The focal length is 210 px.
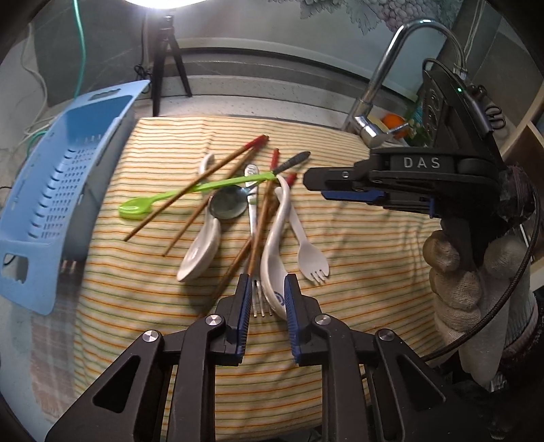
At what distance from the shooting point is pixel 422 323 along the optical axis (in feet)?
0.606

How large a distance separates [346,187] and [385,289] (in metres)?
0.131

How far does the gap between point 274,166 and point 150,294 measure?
0.202 meters

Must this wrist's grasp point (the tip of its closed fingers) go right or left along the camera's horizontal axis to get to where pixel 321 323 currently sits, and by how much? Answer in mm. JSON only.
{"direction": "right", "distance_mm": 21}

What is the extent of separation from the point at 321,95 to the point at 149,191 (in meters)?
0.444

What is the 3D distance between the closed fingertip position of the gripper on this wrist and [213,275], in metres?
0.071

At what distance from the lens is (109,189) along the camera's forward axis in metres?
0.202

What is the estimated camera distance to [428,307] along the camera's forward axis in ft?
0.645

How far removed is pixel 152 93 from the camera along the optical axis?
29.5 cm

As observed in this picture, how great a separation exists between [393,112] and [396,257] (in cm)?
50.2

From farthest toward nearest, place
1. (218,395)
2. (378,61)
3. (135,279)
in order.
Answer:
(378,61), (135,279), (218,395)

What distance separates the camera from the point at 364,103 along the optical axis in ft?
1.021

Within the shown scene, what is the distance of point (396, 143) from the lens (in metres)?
0.448

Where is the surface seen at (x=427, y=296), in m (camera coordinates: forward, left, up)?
(0.204, -0.209, -0.091)

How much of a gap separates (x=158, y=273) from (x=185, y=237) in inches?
1.74

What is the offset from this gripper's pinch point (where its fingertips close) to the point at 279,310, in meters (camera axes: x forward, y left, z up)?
(0.034, -0.010, -0.036)

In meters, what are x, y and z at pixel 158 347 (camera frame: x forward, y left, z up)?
(0.060, 0.041, -0.045)

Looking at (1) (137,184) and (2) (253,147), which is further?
(2) (253,147)

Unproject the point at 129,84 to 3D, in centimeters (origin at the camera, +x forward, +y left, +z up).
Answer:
(25.0, 25.3, 25.9)

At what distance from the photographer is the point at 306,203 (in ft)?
0.792

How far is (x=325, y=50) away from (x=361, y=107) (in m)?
0.222

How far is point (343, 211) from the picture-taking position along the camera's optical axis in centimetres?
24.3

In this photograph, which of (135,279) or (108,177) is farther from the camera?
(108,177)

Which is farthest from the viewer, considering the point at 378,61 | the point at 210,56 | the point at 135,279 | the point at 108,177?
the point at 378,61

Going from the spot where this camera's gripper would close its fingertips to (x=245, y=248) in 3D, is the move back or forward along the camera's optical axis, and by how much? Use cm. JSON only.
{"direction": "forward", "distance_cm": 6.6}

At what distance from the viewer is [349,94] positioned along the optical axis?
43.0cm

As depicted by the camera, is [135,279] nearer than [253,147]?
Yes
